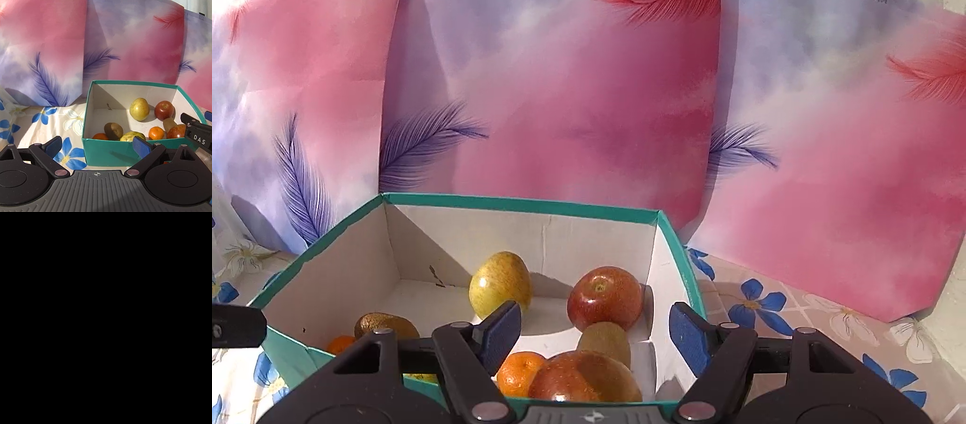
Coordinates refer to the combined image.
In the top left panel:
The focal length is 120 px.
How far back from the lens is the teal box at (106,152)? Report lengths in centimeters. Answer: Its depth is about 21.0 cm.
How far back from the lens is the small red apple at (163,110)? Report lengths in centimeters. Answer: Its depth is about 35.7 cm.
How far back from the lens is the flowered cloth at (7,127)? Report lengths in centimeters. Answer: Its depth is about 27.1 cm.
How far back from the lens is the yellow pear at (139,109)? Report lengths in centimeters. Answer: Its depth is about 35.6 cm.
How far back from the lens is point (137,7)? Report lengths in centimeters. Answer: Its depth is about 29.3 cm.
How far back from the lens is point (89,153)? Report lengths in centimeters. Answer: Its depth is about 21.4 cm.
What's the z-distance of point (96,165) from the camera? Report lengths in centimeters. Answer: Its depth is about 25.3 cm.
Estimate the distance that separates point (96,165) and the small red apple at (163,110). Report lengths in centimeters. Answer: Straight line: 25.9 cm.
